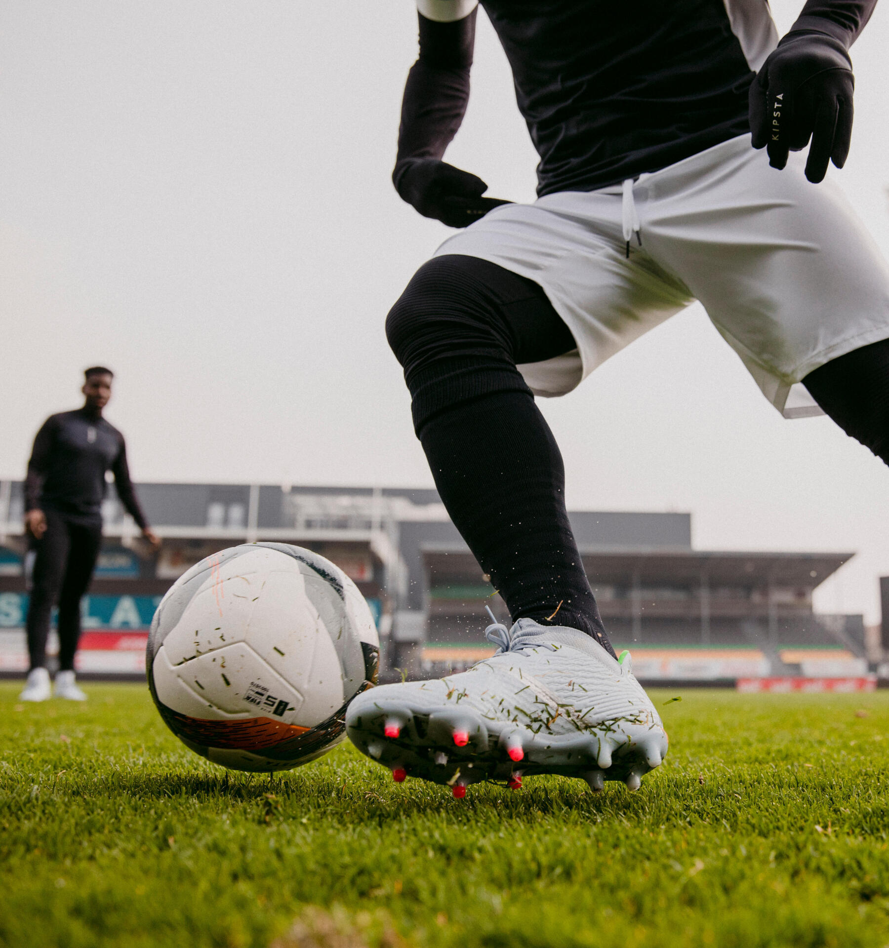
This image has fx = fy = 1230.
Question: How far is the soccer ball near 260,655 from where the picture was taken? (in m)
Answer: about 1.200 metres

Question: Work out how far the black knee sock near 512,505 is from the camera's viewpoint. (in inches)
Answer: about 47.9 inches

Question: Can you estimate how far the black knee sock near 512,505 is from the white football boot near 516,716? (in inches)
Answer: about 9.0 inches

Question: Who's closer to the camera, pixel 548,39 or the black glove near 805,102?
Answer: the black glove near 805,102

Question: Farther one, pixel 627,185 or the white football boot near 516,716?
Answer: pixel 627,185

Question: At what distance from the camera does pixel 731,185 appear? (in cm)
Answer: about 129.1 centimetres

